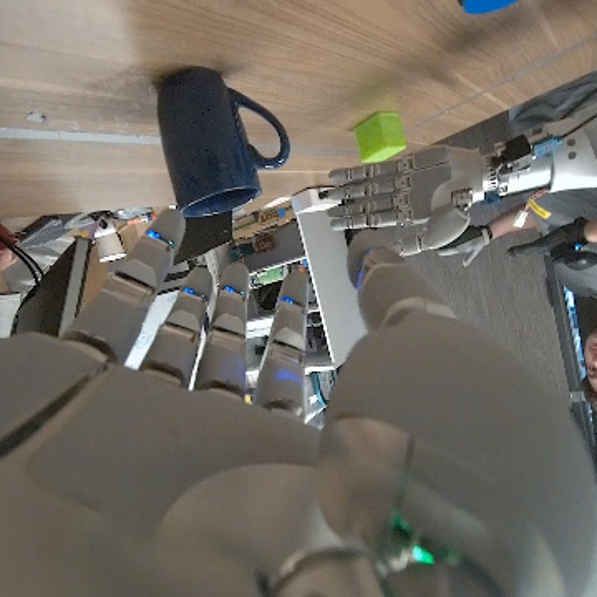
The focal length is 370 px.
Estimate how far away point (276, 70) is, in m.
0.366
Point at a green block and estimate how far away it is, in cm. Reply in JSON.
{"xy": [378, 131], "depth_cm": 57.3}
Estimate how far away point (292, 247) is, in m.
2.700
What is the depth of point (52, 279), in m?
0.739
